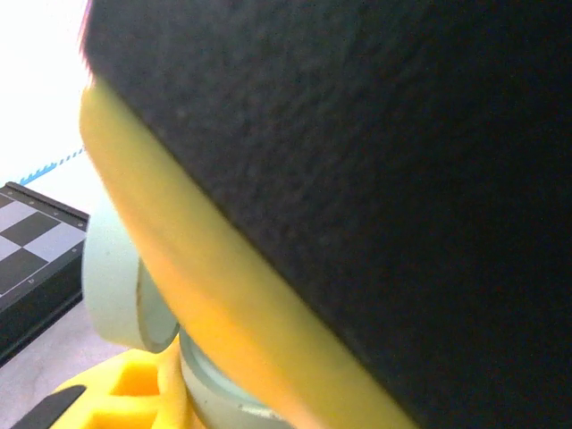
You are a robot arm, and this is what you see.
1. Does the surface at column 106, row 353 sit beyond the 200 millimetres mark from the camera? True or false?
True.
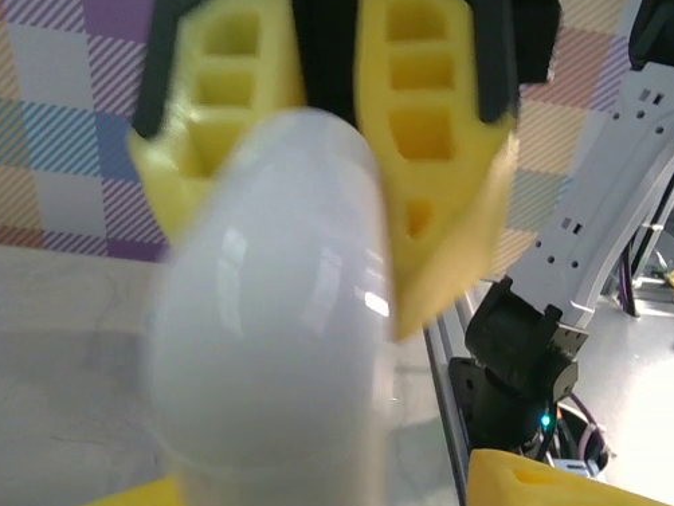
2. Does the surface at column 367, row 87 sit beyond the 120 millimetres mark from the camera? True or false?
False.
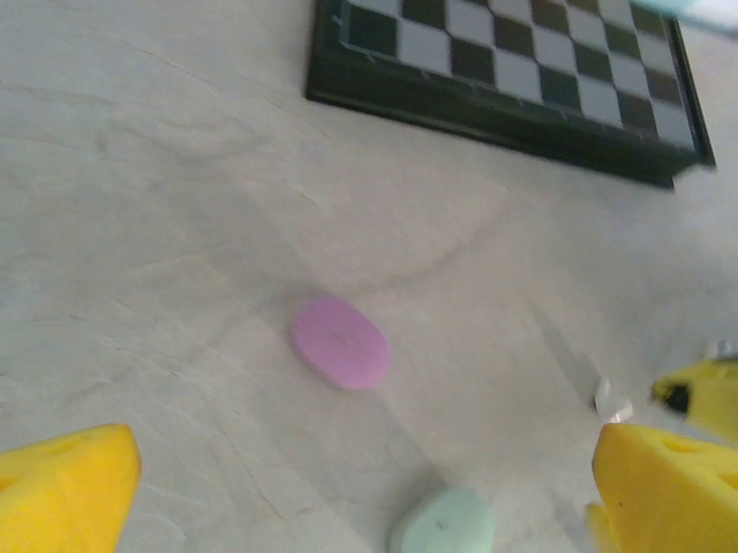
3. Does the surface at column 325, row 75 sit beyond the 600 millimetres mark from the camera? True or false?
False.
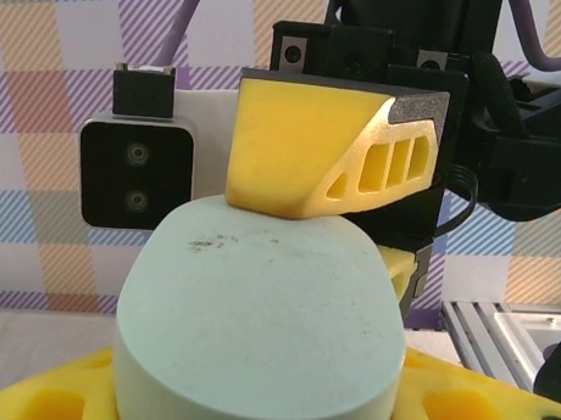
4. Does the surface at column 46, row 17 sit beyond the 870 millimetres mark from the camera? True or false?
False.
